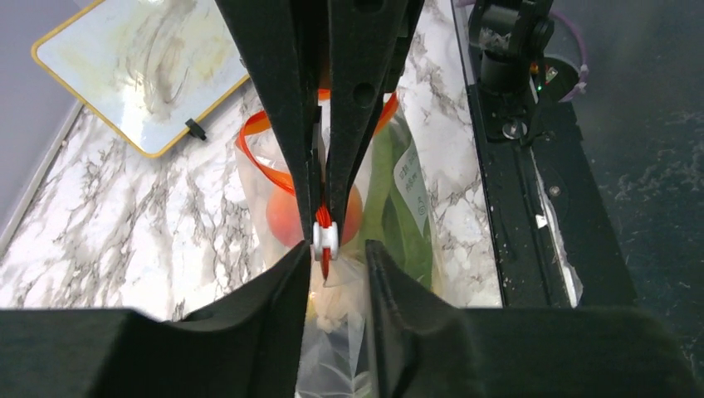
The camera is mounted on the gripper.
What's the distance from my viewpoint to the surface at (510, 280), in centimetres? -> Around 38.3 cm.
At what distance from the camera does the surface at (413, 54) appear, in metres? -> About 0.582 m from the camera.
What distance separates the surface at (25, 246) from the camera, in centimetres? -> About 54.2 cm from the camera.
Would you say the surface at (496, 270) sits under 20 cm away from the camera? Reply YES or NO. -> NO.
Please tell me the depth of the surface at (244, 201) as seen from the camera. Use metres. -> I'd estimate 0.503 m.
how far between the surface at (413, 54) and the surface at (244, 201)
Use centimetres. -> approx 35.5 cm
